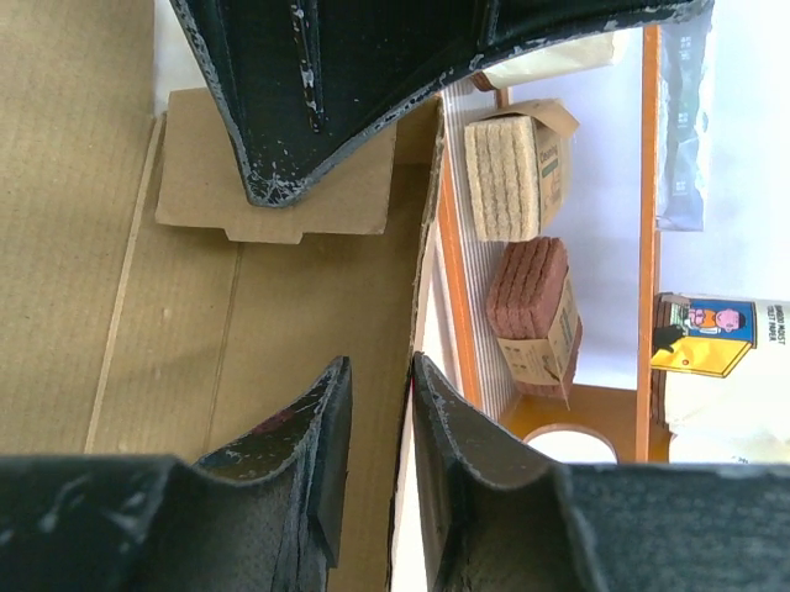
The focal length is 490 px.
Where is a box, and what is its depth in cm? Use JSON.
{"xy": [520, 147], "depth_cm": 37.2}
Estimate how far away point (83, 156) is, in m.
0.16
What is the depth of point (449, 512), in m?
0.07
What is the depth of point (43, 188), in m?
0.15
